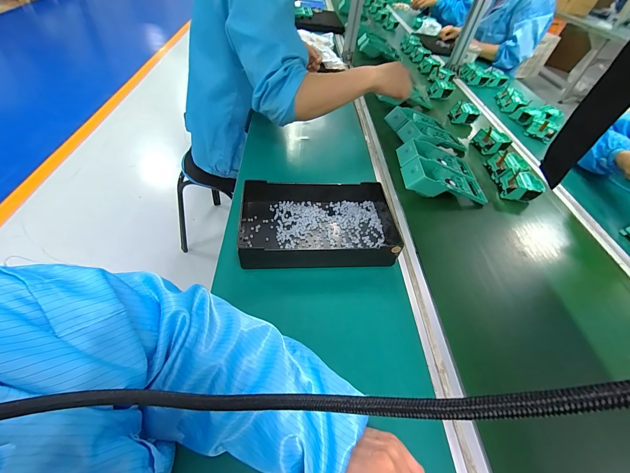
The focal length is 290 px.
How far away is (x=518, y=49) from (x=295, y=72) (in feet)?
4.040

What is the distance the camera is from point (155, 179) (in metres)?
1.878

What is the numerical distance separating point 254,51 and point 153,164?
1641mm

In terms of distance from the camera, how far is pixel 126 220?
174.4 centimetres

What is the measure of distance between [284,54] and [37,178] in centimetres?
188.3

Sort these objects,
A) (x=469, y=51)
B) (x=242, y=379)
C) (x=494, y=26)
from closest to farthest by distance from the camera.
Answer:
1. (x=242, y=379)
2. (x=469, y=51)
3. (x=494, y=26)

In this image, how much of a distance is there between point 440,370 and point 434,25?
6.293 ft

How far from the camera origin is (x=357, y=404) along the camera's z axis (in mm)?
95

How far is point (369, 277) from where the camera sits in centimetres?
45.7

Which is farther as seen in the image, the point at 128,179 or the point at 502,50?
the point at 128,179

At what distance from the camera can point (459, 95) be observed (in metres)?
1.061

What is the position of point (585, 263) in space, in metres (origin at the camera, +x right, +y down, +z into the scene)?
(0.763, 0.077, 0.810)

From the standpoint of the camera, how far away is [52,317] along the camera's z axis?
0.195m

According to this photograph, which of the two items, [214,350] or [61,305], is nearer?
[61,305]

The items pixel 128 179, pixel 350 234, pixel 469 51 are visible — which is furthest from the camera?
pixel 128 179

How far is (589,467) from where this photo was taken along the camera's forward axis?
439 millimetres

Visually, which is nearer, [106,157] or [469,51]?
[469,51]

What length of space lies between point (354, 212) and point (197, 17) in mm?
630

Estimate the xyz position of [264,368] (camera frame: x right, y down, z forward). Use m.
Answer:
(-0.054, 0.140, 0.304)

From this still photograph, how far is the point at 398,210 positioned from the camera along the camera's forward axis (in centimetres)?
60.5

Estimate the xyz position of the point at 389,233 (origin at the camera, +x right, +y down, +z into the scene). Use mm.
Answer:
(137, -6, 528)

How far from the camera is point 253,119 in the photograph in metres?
0.754

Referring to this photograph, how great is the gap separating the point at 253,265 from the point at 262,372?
0.608 ft
